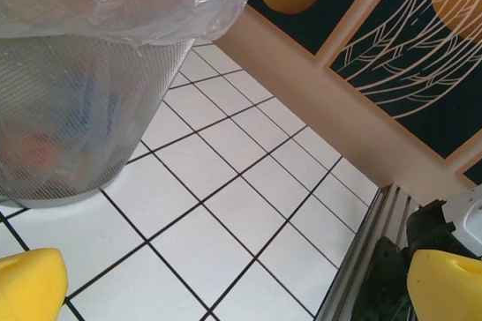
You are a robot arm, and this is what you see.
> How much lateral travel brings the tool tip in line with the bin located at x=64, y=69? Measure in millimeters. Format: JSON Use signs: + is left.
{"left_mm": 119}
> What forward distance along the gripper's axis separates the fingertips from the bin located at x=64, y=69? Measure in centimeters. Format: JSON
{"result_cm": 16.8}
